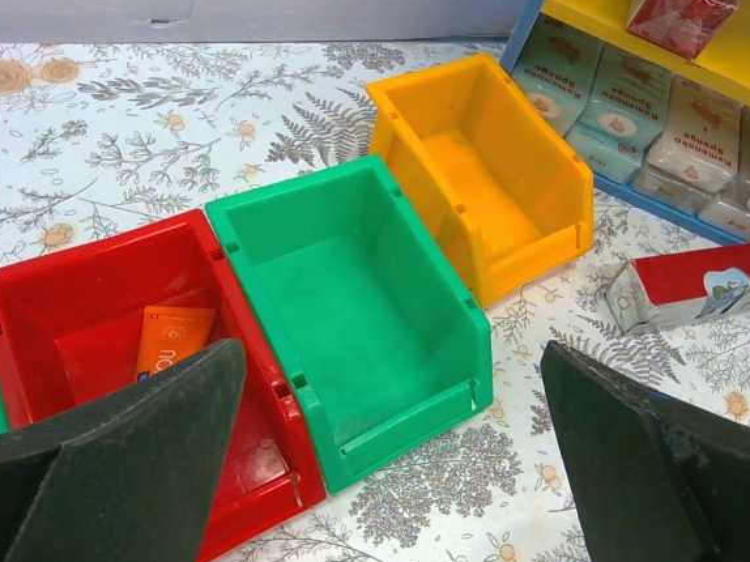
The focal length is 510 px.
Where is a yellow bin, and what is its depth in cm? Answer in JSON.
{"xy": [497, 186], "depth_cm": 45.8}
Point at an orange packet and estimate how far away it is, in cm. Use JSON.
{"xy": [175, 332], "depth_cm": 33.2}
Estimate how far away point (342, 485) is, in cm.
29.2
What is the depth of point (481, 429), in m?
0.358
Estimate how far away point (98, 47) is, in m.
0.443
